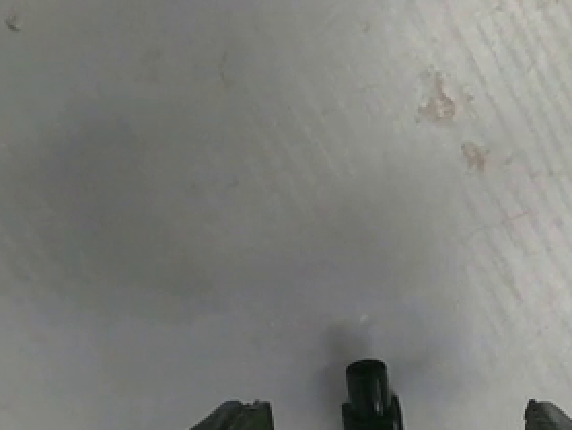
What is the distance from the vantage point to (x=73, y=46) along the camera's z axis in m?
0.164

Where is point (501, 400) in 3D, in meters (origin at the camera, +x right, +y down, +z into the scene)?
(0.049, 0.042, 0.176)

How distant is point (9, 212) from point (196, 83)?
46 mm

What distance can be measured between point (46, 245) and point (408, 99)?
0.079 metres

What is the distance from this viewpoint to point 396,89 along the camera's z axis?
6.44 inches

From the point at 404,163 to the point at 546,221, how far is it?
3.3 centimetres

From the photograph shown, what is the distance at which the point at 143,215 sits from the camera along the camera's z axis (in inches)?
6.71

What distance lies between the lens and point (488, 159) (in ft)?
0.544

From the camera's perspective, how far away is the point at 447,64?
16.2 cm

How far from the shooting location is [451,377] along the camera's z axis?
0.176 m

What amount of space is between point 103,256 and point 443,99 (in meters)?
0.076

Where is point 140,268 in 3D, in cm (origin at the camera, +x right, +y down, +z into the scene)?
(-3.0, 1.1, 17.3)

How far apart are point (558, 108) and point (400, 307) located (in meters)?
0.053

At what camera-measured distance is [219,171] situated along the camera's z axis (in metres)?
0.168

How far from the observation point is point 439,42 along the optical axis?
0.162 m

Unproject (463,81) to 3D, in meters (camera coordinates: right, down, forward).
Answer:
(0.036, -0.027, 0.163)

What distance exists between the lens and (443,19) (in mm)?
161
